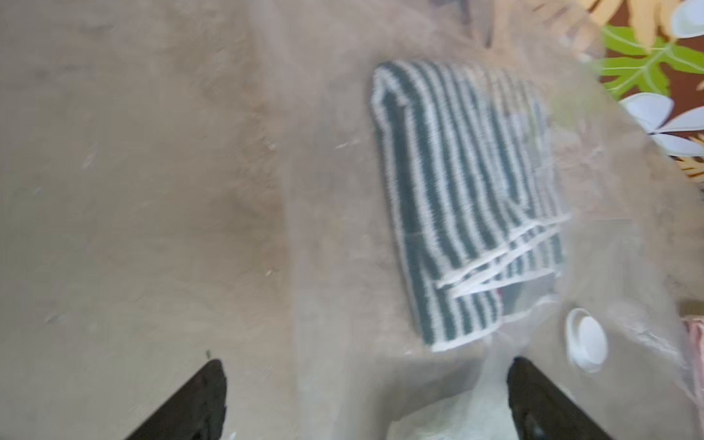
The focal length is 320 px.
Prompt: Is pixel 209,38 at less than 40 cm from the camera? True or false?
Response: True

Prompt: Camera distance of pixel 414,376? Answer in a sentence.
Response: The picture puts pixel 414,376 at a depth of 22.9 cm.

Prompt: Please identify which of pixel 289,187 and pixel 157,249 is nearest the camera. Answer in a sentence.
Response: Comparing pixel 289,187 and pixel 157,249, the smaller distance from the camera belongs to pixel 157,249.

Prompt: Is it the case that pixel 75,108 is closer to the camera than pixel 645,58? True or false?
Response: True

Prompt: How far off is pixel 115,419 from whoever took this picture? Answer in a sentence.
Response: The picture puts pixel 115,419 at a depth of 15.5 cm.

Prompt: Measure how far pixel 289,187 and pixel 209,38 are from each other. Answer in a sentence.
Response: As the crow flies, pixel 289,187 to pixel 209,38 is 9.8 cm.

